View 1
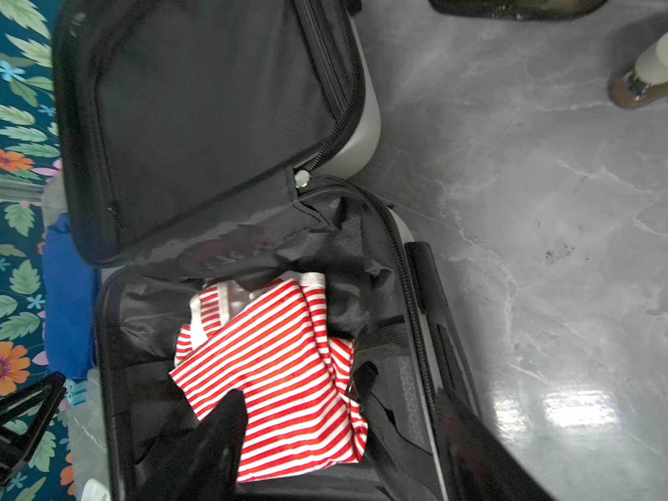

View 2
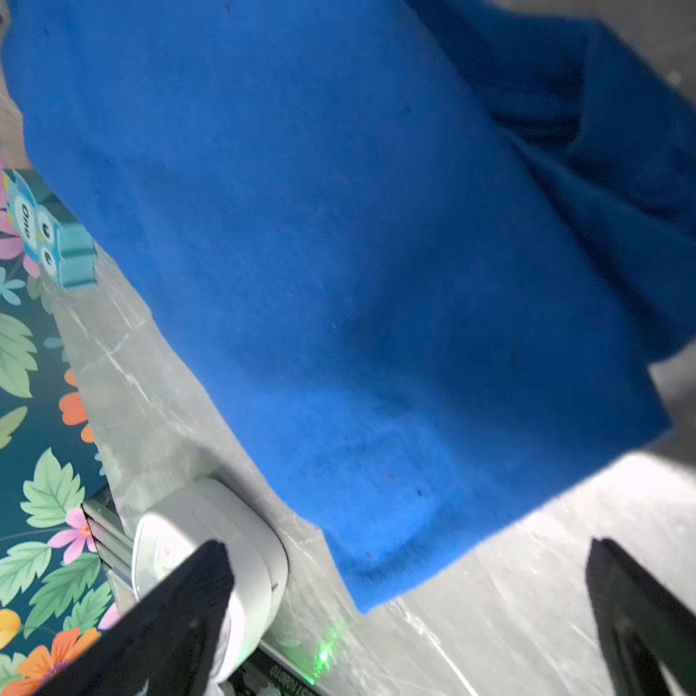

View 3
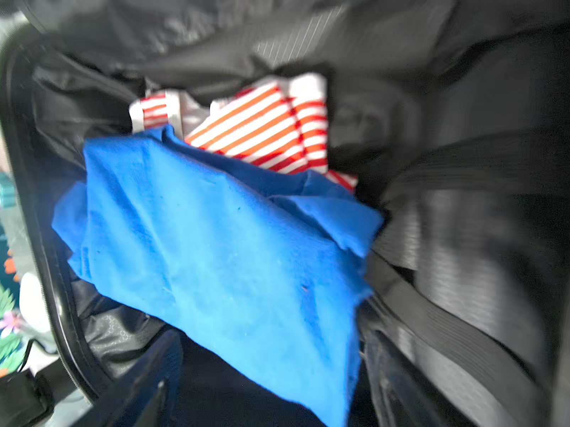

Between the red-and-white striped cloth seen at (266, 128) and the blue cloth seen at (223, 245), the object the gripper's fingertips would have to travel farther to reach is the red-and-white striped cloth.
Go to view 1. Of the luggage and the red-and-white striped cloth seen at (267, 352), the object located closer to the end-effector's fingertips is the red-and-white striped cloth.
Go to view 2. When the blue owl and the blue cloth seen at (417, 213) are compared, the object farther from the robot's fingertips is the blue owl.
